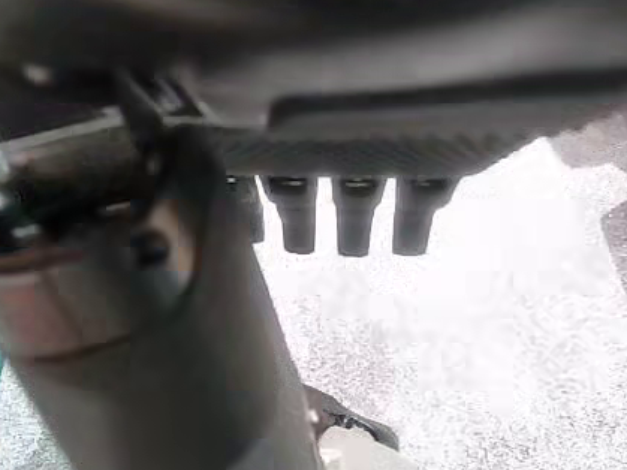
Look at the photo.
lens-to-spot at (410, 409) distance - 0.546 m
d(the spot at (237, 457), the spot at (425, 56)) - 0.068 m
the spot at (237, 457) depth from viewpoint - 0.076 m
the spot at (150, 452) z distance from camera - 0.069 m
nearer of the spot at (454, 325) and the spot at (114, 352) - the spot at (114, 352)
